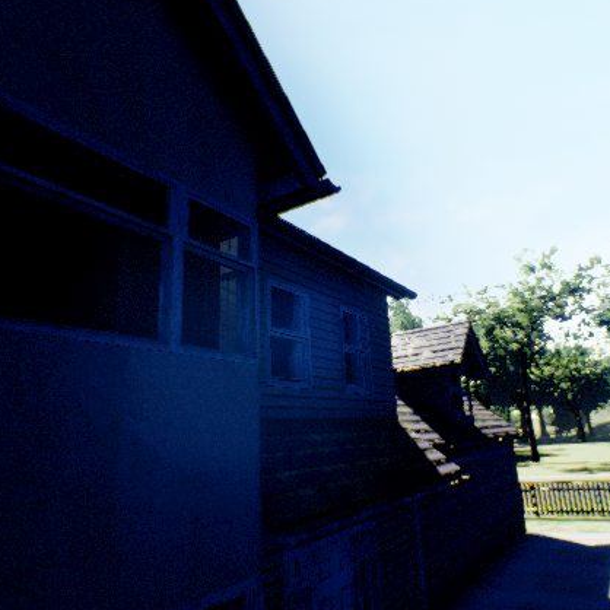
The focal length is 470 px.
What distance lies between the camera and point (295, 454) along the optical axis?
19.5ft

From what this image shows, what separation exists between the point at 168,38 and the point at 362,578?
27.2 feet

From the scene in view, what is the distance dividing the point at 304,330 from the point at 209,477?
148 inches

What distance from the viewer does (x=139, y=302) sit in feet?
14.6

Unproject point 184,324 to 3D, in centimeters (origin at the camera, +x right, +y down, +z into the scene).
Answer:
(-114, 19, 475)

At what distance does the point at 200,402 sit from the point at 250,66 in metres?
3.37

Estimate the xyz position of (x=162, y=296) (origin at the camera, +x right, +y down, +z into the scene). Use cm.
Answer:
(-118, -7, 415)

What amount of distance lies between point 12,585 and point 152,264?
264cm

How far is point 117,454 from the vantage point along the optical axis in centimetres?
351

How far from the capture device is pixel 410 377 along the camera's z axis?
44.2 feet

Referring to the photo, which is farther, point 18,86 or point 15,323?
point 18,86

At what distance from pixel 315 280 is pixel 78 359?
5.12m

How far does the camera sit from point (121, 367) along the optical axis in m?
3.67

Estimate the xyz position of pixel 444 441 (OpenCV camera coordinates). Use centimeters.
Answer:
(337, 326, 1082)

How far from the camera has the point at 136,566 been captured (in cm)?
344

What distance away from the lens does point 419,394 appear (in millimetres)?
13527

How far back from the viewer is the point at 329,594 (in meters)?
6.82

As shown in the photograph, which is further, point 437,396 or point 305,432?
point 437,396

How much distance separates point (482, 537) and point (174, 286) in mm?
12236

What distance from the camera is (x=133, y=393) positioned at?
370 centimetres

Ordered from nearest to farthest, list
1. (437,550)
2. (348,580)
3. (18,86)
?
(18,86) → (348,580) → (437,550)

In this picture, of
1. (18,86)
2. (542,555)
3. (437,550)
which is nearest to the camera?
(18,86)

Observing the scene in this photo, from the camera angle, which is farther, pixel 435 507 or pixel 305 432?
pixel 435 507
